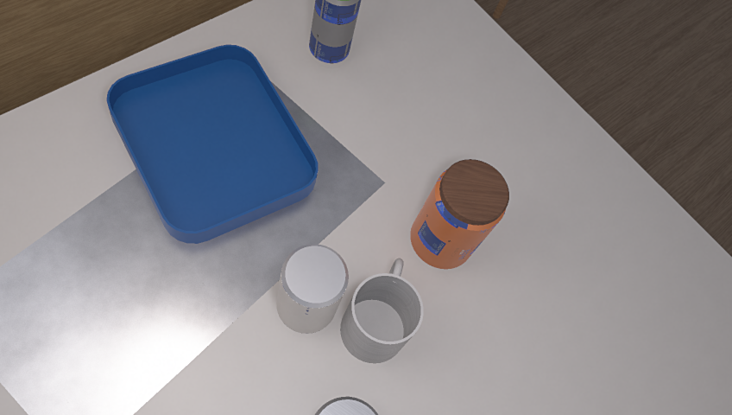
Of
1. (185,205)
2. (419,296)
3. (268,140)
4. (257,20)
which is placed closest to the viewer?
(419,296)

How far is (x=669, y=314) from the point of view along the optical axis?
884mm

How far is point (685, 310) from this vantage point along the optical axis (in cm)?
89.1

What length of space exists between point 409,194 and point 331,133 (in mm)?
141

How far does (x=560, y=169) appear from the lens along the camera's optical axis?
0.96 meters

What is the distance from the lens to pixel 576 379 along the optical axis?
2.688 feet

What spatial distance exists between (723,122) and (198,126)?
6.889 ft

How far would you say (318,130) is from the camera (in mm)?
916

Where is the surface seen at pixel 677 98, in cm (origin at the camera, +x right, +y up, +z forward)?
(112.4, 39.4, 233.6)

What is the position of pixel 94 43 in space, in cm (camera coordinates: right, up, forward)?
(-52.3, 31.5, 124.5)

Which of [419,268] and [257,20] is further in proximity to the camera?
[257,20]

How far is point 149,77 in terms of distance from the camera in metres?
0.89

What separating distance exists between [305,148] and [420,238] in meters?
0.20

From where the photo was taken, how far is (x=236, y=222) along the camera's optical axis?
32.06 inches

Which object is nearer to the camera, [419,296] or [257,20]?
[419,296]

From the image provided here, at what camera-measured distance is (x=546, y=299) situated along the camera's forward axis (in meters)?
0.86

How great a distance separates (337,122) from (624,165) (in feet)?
1.45
